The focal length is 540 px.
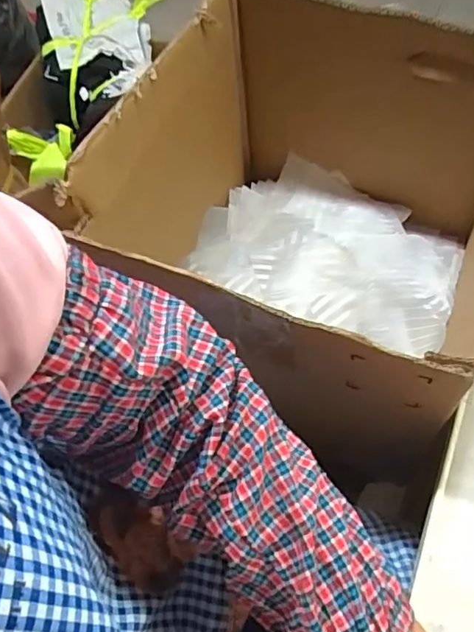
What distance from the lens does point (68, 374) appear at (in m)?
0.248

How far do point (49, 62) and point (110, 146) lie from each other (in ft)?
4.010

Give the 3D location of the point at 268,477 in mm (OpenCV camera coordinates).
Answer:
(18, 90, 295)

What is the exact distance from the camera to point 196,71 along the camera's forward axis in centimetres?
59.5

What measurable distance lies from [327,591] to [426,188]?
59.2 centimetres

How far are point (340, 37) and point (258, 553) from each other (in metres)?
0.544

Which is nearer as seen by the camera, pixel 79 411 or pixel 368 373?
pixel 79 411

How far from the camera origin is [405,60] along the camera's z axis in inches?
23.50

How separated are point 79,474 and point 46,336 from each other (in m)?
0.148

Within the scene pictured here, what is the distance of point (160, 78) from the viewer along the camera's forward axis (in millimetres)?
547

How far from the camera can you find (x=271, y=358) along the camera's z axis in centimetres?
43.0

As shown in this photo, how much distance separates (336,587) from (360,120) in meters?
0.589

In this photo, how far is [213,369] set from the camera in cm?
30.2

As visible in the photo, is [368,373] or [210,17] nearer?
[368,373]

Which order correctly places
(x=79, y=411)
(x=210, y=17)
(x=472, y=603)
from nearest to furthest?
1. (x=79, y=411)
2. (x=472, y=603)
3. (x=210, y=17)

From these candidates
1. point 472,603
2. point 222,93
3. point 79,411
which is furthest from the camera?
point 222,93

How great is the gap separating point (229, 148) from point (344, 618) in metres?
0.621

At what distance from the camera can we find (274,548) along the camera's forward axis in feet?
0.944

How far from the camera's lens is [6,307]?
0.222 metres

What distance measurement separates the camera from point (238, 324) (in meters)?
0.406

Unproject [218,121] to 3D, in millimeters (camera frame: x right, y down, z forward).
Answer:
(-20, -241, 702)

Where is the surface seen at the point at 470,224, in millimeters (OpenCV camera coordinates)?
(315, -123, 711)

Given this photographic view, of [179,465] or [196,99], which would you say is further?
[196,99]
